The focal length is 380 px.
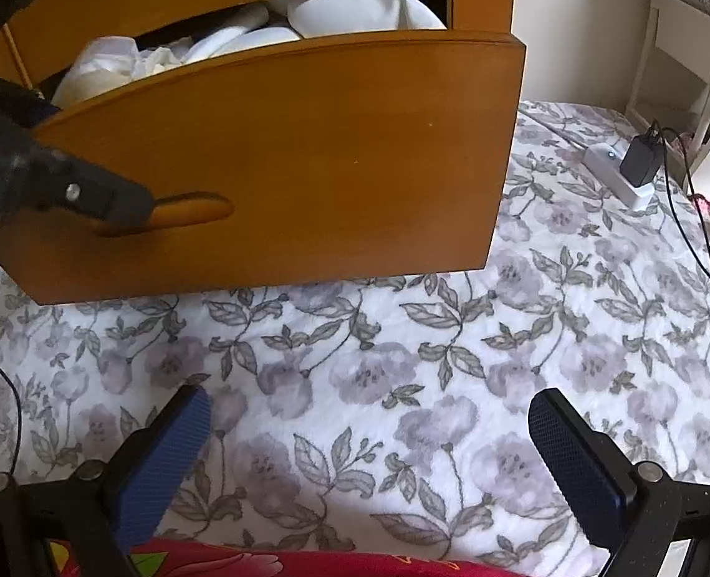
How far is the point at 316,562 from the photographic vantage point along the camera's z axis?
12.9 cm

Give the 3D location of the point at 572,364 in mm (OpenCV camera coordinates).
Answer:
(205, 73, 314)

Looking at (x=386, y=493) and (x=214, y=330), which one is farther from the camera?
(x=214, y=330)

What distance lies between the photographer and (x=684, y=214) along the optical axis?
16.00 inches

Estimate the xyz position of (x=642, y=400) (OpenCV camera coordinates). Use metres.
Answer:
(0.274, 0.111, 0.279)

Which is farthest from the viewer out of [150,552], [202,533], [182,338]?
[182,338]

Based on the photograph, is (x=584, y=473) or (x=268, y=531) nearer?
(x=584, y=473)

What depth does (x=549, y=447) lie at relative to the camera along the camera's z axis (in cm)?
9.6

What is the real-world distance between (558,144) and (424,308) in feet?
1.232

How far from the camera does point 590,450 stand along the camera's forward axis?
0.075m

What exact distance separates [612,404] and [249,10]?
1.514 ft

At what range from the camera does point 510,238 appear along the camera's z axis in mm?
408

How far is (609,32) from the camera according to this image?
472 mm

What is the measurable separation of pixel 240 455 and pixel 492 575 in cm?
22.4

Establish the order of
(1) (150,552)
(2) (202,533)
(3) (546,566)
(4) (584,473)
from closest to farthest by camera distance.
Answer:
(4) (584,473), (1) (150,552), (3) (546,566), (2) (202,533)

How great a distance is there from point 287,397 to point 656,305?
40.9 cm

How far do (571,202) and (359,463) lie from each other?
404 millimetres

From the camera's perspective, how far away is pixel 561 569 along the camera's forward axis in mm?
210

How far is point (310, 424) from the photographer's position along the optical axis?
12.30 inches

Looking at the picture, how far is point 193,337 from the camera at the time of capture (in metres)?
0.374

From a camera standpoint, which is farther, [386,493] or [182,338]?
[182,338]

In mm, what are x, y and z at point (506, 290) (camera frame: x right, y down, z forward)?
(155, 3, 369)

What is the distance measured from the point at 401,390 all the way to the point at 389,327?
0.064 m
